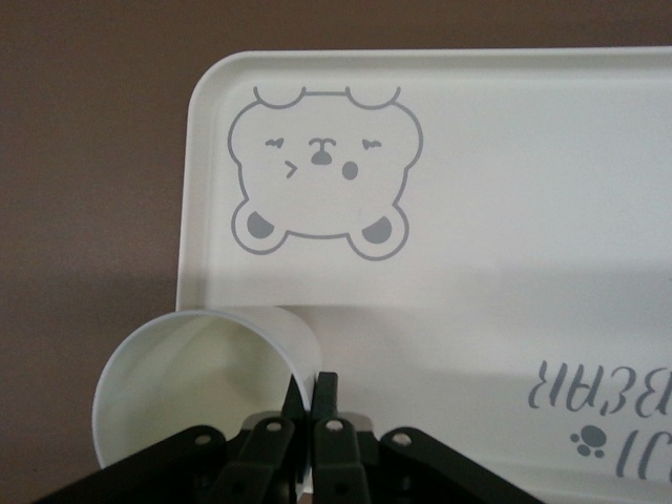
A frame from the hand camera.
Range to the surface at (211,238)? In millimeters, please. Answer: 220
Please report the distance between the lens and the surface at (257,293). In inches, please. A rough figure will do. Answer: 9
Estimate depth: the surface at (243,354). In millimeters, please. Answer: 210
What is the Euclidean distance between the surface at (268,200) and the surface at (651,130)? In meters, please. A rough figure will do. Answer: 0.19
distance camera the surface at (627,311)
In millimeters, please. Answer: 194
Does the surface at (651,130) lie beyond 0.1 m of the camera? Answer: yes
